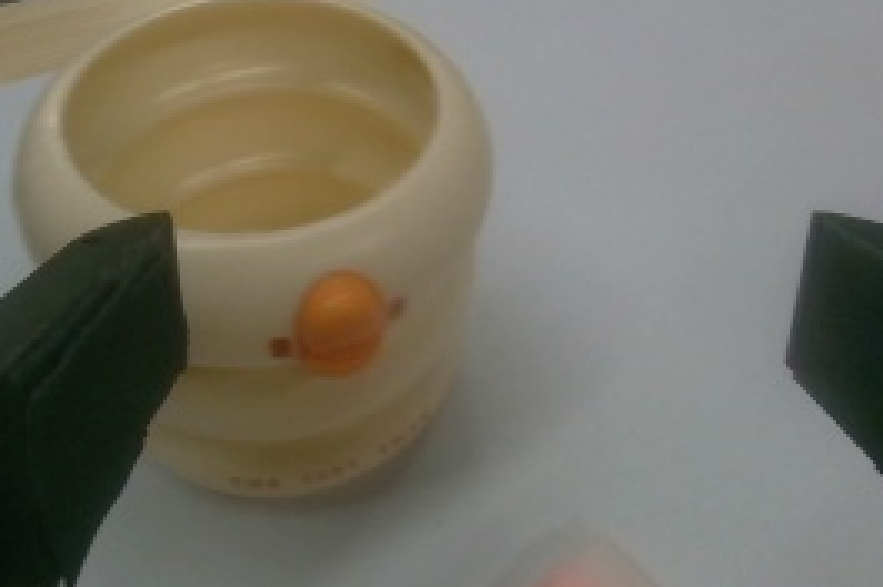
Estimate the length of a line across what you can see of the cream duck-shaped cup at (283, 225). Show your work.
Actual span ≈ 12.3 cm
Edges: (158, 16), (412, 440)
Span in pixels = √((412 − 158)² + (440 − 16)²) = 494 px
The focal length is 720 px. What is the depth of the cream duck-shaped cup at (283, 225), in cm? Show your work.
Distance = focal length × actual span / span in pixels = 720 × 12.3 / 494 = 17.9 cm
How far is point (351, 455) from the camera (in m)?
0.174
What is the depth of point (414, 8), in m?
0.354
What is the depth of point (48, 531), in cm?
6.3
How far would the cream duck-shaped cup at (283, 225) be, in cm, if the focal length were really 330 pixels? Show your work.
Distance = focal length × actual span / span in pixels = 330 × 12.3 / 494 = 8.2 cm
